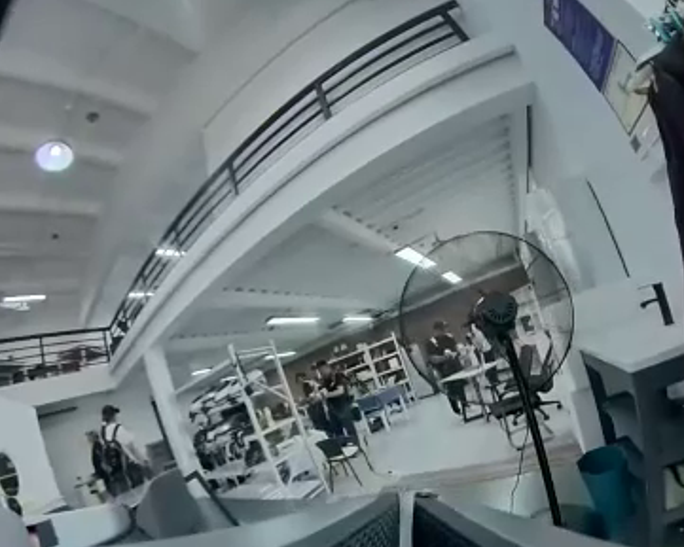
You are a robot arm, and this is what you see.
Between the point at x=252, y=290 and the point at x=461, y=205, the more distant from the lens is the point at x=252, y=290.
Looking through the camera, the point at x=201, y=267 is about 306 cm away.
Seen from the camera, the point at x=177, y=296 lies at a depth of 335 cm.
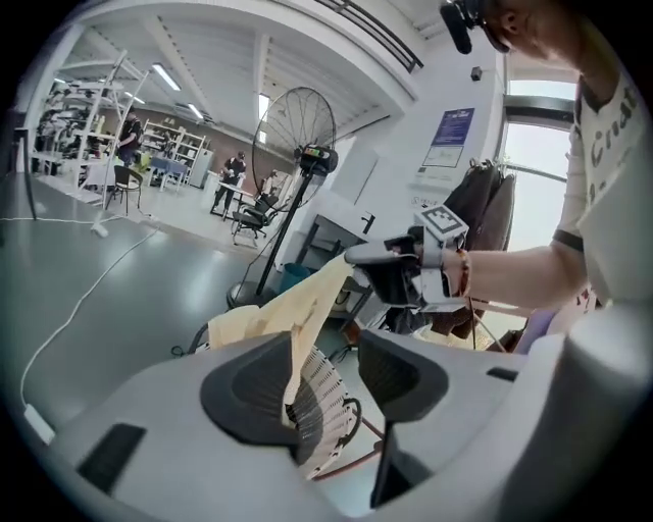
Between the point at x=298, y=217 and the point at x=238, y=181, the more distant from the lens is the point at x=238, y=181.
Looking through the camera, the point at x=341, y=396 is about 33 cm away.
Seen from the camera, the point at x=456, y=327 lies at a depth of 48 cm.
